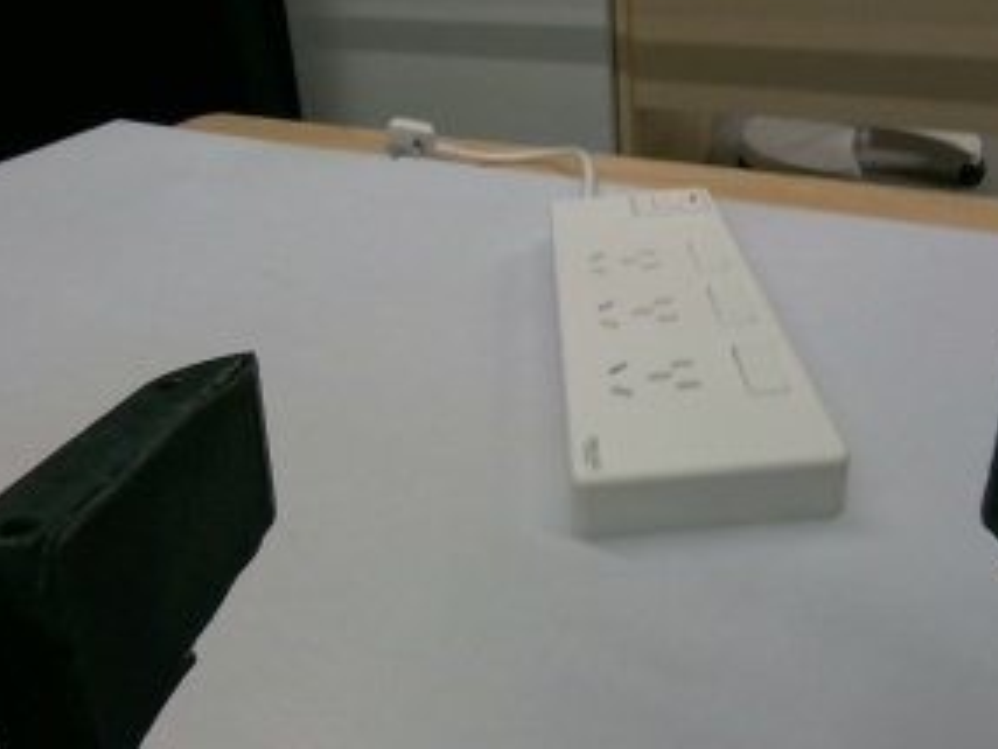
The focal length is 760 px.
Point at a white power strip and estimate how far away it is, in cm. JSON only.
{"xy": [702, 439], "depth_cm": 24.2}
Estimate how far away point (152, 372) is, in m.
0.342
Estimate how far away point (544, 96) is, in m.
1.629
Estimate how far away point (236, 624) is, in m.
0.223
